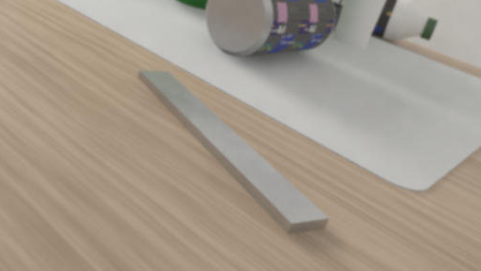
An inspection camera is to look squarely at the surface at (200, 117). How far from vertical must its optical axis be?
0°.
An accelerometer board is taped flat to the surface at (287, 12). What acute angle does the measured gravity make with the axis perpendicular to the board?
67°.
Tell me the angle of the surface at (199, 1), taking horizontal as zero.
46°.
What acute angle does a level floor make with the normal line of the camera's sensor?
23°.
